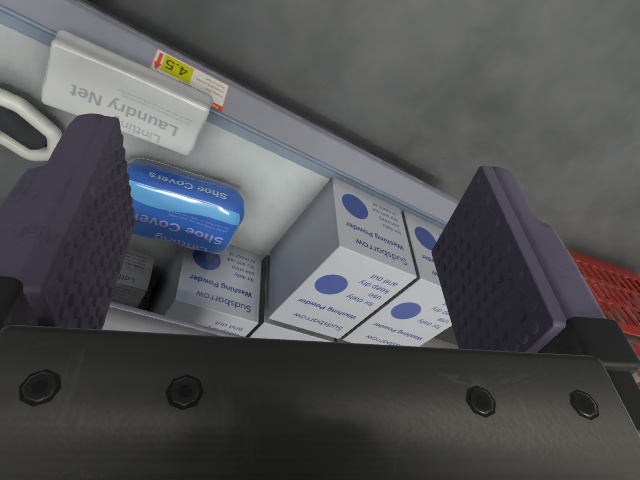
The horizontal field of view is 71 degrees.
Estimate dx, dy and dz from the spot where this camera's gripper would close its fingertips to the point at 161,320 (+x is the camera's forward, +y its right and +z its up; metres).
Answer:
(0.238, -0.125, -0.079)

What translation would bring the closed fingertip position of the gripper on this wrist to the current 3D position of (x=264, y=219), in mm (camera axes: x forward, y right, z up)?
(467, -69, 14)

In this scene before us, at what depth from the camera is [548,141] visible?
712mm

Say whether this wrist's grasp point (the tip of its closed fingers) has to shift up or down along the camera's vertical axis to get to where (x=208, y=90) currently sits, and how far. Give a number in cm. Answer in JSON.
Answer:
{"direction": "up", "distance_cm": 14.7}

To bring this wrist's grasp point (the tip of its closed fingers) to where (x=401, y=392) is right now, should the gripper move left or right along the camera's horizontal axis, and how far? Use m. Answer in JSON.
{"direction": "right", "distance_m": 0.018}

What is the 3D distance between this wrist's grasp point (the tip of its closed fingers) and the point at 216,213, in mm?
396

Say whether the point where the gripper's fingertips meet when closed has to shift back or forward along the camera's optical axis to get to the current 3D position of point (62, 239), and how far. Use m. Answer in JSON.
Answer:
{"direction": "back", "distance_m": 0.049}

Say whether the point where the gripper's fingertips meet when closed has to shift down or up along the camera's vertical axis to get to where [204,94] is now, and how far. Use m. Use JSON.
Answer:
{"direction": "up", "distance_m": 0.134}

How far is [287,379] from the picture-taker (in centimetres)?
6.4

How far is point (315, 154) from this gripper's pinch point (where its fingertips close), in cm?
41.1

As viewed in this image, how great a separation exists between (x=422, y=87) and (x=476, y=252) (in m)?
0.562

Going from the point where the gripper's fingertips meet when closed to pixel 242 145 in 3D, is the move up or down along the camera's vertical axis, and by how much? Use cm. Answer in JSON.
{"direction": "up", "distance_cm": 9.4}

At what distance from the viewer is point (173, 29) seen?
55.5 centimetres

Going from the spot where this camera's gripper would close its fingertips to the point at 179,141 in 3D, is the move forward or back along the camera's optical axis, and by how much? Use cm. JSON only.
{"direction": "forward", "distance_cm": 33.8}

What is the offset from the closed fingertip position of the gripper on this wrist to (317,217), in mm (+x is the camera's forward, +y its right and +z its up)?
(412, 2, 14)

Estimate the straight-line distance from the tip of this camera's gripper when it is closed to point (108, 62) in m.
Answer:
0.368

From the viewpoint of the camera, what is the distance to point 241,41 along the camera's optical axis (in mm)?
570

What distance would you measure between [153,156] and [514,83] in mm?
498

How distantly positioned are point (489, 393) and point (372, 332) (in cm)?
54.8

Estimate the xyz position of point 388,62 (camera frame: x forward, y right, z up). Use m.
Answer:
(0.601, 0.092, 0.238)
